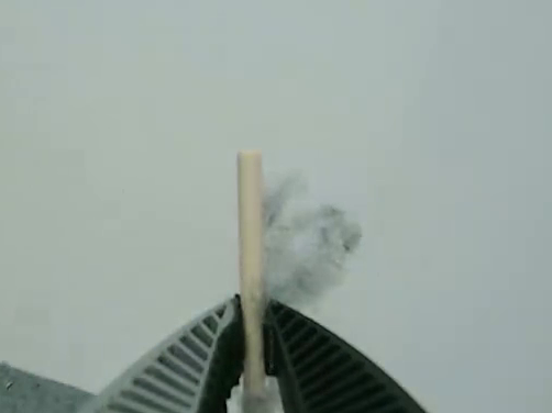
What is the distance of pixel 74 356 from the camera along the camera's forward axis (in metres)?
0.449

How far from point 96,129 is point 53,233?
0.320 feet

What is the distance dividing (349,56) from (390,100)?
0.043 m

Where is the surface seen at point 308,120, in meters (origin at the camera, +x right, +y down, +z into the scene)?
(0.023, -0.062, 0.362)

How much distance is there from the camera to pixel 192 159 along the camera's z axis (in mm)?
377

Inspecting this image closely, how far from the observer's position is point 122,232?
0.403m

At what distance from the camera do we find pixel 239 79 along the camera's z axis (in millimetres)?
356

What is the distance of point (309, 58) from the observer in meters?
0.349

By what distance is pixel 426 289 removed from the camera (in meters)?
0.395

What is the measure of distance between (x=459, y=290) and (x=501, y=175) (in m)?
0.096

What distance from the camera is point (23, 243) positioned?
417 mm

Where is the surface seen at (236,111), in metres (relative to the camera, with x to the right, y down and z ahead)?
(-0.028, -0.069, 0.363)

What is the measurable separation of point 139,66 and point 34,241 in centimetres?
17.1

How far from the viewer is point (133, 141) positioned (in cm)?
37.7

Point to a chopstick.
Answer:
[250,242]
